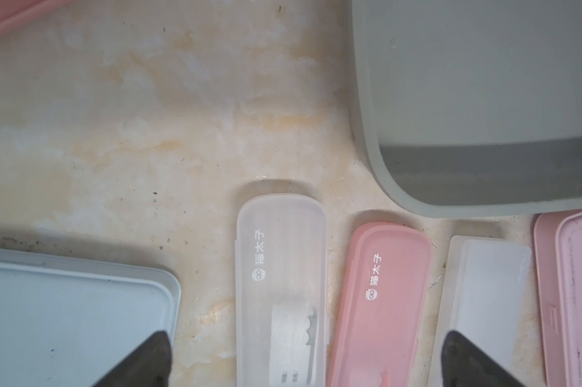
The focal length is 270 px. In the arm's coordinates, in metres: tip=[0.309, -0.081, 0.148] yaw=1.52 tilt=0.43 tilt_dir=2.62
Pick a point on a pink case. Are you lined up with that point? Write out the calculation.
Pink case: at (374, 350)
Going straight down, the gripper lands at: (263, 233)
Offset right in the picture ~ 0.100 m
Offset up in the picture ~ -0.109 m
Picture right, in the arm's axes = (cos(yaw), sin(yaw)) = (cos(1.52), sin(1.52)) = (0.051, 0.999)
Picture up, in the arm's axes = (-sin(yaw), cos(yaw)) = (-0.999, 0.051)
Move = offset right * picture right + offset up * picture up = 0.100 * (0.051, 0.999) + (-0.109) * (-0.999, 0.051) = (0.114, 0.094) m
Goal = tip + move = (0.309, -0.081) + (0.114, 0.094) = (0.423, 0.013) m
Distance to move = sqrt(0.114**2 + 0.094**2) = 0.148 m
Lined up (within 0.02 m)? 0.148 >= 0.02, so no
